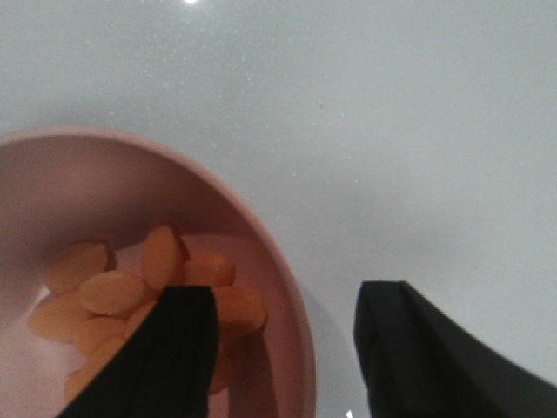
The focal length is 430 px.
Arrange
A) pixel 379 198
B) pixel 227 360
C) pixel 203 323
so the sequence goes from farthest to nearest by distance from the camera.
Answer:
pixel 379 198, pixel 227 360, pixel 203 323

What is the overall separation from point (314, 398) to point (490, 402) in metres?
0.059

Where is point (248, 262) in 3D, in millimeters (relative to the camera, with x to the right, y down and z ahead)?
(-9, 22, 148)

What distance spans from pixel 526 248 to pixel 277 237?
9.5cm

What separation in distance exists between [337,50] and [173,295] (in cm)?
11.8

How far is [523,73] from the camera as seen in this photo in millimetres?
169

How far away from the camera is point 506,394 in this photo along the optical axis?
0.066 meters

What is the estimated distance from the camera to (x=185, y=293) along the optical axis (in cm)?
11.2

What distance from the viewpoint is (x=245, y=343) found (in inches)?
5.98

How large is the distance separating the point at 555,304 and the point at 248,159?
5.10 inches

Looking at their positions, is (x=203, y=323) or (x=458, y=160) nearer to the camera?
(x=203, y=323)

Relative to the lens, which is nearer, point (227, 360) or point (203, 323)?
point (203, 323)

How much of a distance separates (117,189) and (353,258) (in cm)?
9.1

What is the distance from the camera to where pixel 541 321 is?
0.534 ft

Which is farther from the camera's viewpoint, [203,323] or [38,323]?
[38,323]

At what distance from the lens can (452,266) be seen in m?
0.166

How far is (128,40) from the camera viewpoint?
0.181m

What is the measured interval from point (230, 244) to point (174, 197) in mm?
26

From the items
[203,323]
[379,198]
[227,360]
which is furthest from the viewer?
[379,198]

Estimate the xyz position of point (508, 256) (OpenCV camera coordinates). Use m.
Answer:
(0.089, 0.022, 0.165)

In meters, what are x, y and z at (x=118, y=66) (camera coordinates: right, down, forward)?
(-0.066, -0.055, 0.180)

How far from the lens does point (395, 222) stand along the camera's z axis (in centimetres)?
16.9

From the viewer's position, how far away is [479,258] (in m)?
0.166
